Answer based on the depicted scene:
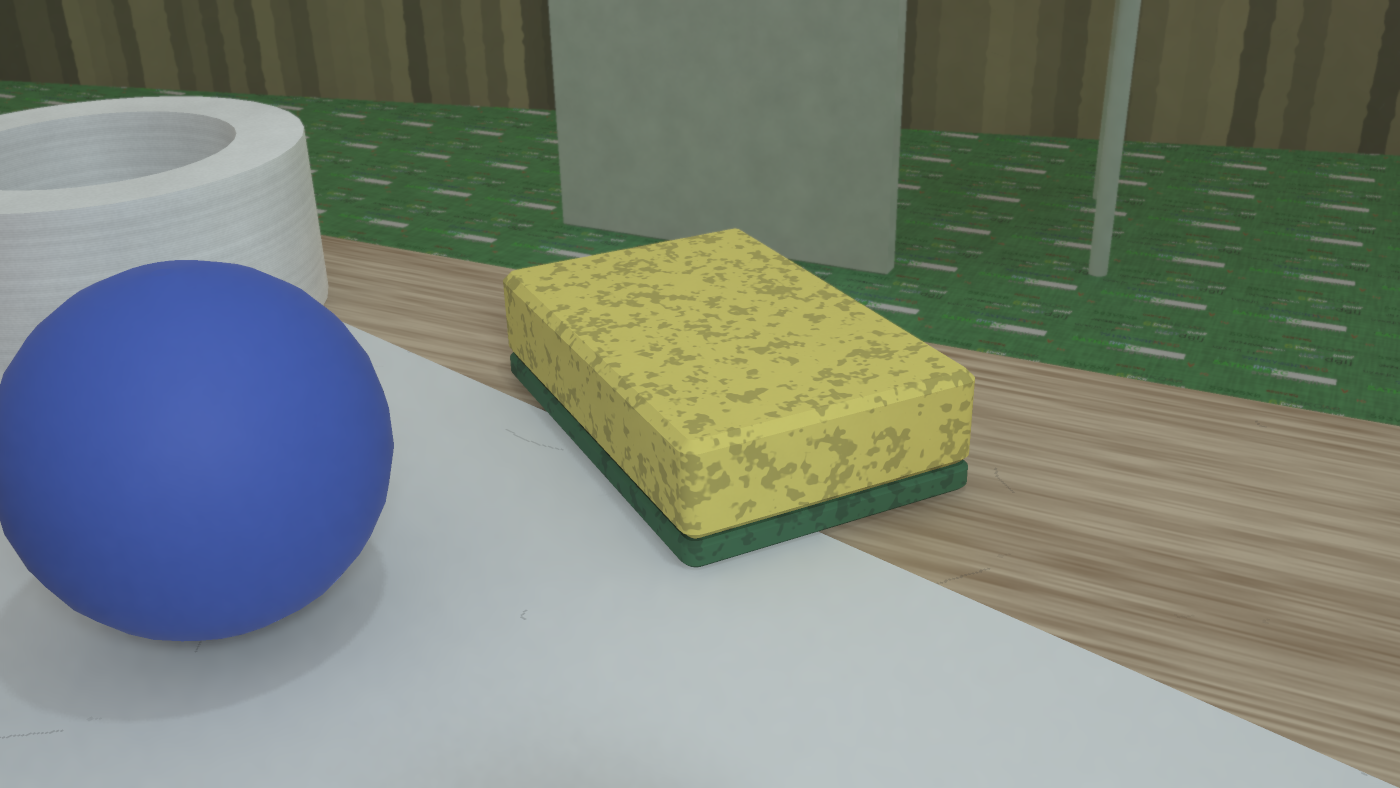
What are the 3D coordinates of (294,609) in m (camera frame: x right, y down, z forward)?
(-0.070, 0.037, 0.231)

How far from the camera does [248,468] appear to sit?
207mm

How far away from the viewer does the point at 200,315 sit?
0.212m

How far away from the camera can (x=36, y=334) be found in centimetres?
21.7

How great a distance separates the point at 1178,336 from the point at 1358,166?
965mm

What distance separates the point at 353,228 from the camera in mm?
2316

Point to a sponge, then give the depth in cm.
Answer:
(736, 391), 26.5 cm

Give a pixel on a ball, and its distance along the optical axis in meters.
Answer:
(191, 450), 0.204 meters

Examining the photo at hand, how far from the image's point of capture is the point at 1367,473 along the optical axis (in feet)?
0.940

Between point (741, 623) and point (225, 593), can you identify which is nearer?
point (225, 593)

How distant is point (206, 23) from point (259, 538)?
328.2 cm

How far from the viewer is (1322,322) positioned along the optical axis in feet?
6.143

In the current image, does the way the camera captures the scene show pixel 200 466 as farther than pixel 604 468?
No

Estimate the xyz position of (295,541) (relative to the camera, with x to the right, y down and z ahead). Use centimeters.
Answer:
(-6.6, 2.4, 21.5)

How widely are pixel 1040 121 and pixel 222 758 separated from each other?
8.895 ft

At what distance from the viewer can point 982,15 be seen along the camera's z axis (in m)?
2.676

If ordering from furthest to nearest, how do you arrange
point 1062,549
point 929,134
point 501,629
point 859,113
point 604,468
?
point 929,134, point 859,113, point 604,468, point 1062,549, point 501,629

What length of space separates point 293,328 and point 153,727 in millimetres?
70

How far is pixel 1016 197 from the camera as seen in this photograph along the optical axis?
7.859 ft
